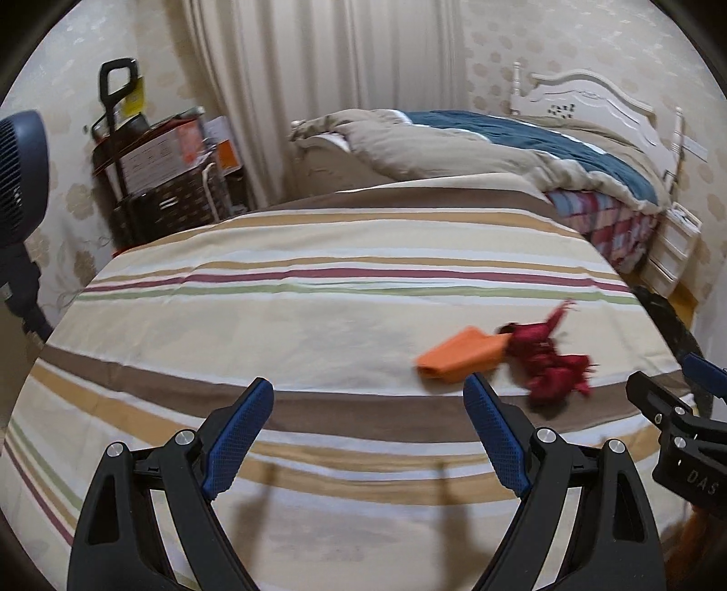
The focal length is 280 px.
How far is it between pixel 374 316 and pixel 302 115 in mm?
1848

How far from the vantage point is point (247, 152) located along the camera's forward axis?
1482mm

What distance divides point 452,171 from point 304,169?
1.262 m

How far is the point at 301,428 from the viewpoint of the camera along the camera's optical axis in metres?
0.146

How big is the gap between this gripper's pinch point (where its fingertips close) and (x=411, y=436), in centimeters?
4.6

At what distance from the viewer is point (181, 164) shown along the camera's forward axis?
741mm

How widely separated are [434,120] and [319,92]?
3.395 ft

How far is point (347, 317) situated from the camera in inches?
8.22

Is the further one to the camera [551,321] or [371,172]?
[371,172]

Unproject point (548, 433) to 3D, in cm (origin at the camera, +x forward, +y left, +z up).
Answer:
(6.7, -5.7, -4.0)

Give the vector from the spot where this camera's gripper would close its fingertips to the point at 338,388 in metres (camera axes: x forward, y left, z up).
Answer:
(0.035, 0.016, -0.016)

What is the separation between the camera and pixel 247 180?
1.572 meters

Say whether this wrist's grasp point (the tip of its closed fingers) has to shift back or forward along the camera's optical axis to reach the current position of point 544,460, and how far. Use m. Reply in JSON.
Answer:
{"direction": "back", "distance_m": 0.073}

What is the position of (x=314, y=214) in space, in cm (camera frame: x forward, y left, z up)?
(33.4, 6.4, 11.5)

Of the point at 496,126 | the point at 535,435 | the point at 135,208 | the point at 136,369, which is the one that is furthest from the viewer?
the point at 496,126

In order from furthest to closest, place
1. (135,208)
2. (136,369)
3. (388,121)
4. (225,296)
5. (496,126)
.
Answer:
(496,126)
(388,121)
(135,208)
(225,296)
(136,369)

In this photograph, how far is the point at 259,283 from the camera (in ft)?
0.817

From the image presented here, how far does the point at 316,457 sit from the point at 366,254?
0.630 ft

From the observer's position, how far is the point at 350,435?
142 millimetres

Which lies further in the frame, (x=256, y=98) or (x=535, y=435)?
(x=256, y=98)

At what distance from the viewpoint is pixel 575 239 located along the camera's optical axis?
0.279 m

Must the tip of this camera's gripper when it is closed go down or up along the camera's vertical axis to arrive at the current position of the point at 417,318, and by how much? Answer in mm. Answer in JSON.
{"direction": "up", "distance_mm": 26}

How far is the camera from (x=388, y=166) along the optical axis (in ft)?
1.714

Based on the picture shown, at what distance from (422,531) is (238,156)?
185.9 cm

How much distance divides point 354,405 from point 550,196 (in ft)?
1.798

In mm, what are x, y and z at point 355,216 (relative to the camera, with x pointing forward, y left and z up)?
(323, 12, 107)
